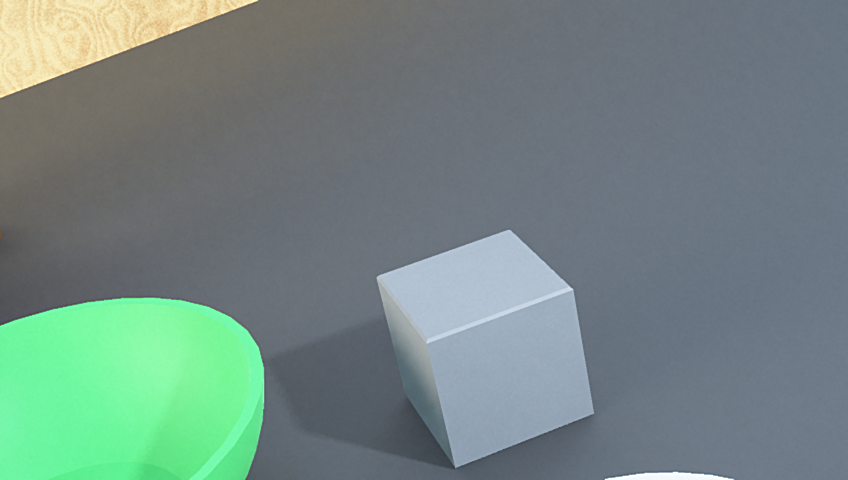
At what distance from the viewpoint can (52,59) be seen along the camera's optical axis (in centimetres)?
76.1

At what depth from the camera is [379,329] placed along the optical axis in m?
0.40

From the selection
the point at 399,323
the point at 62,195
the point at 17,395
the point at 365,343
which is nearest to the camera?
the point at 399,323

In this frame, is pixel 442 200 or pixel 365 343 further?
pixel 442 200

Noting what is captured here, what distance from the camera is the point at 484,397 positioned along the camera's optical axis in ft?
1.06

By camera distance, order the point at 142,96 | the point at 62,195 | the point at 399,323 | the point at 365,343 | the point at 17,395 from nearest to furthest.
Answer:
the point at 399,323
the point at 17,395
the point at 365,343
the point at 62,195
the point at 142,96

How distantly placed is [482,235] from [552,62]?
152 mm

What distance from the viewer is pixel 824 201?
1.356 feet

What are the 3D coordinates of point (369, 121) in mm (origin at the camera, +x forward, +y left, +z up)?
(548, 23, 50)

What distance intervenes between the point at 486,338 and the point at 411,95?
262 mm

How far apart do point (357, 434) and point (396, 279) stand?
45 millimetres

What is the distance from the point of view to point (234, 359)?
0.34 m

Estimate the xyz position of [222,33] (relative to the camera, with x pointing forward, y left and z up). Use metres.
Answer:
(0.698, 0.108, 0.110)

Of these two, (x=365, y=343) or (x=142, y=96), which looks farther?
(x=142, y=96)

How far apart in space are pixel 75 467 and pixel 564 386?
0.443ft

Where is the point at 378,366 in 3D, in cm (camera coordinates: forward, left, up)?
(38.0, 1.3, -3.7)

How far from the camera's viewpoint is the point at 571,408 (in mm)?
335

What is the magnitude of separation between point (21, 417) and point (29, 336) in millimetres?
22

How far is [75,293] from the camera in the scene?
46.0cm

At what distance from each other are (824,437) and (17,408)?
213mm

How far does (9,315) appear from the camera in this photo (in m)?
0.46

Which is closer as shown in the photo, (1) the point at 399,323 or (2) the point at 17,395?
(1) the point at 399,323

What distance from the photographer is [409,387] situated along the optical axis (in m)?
0.35
